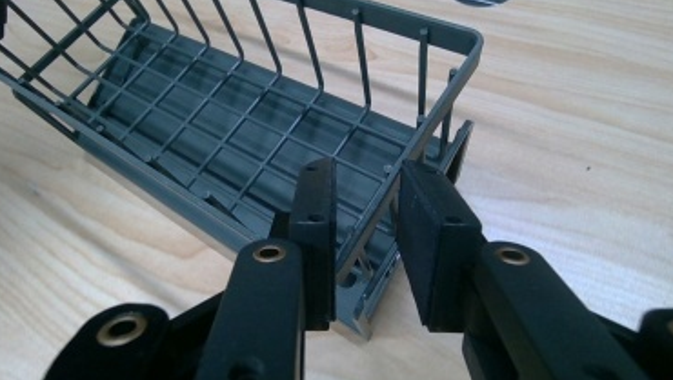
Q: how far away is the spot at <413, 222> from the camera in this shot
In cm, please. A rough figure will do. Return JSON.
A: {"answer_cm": 9}
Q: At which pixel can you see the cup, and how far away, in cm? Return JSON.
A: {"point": null, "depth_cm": null}
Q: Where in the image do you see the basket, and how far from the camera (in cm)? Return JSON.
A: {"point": [224, 106], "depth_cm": 24}
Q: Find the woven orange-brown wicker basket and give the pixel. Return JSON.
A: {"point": null}
